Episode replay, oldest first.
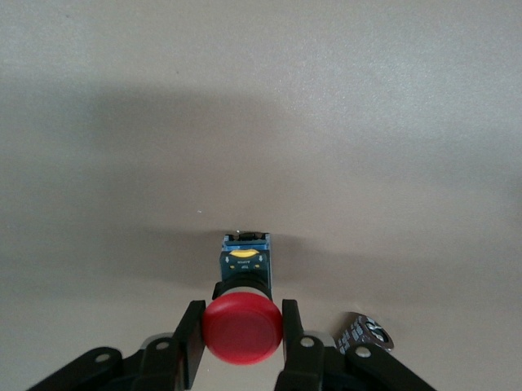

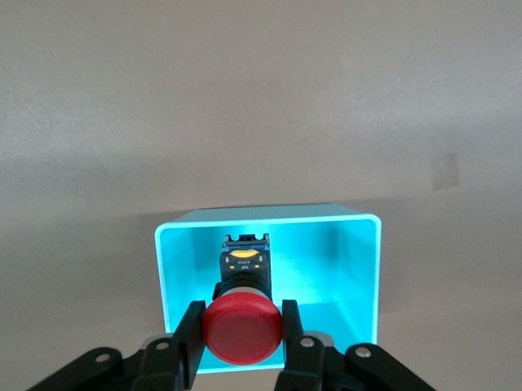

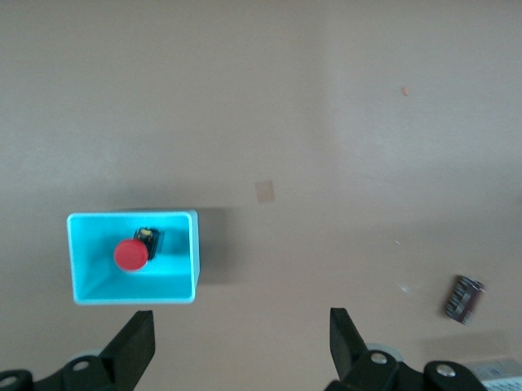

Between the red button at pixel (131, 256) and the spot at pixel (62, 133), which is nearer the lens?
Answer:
The red button at pixel (131, 256).
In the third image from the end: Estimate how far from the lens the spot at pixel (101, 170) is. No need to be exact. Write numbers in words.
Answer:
One hundred ninety-three millimetres.
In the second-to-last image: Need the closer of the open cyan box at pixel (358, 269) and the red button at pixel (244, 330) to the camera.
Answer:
The red button.
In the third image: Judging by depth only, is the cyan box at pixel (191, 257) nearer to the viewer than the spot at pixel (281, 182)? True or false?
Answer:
True.
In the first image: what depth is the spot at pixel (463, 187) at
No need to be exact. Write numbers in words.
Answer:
Two hundred four millimetres.
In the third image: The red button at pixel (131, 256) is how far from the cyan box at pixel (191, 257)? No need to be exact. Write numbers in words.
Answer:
Sixty-seven millimetres.
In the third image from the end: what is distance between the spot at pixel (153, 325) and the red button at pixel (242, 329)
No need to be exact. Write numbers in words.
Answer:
One hundred twenty millimetres.
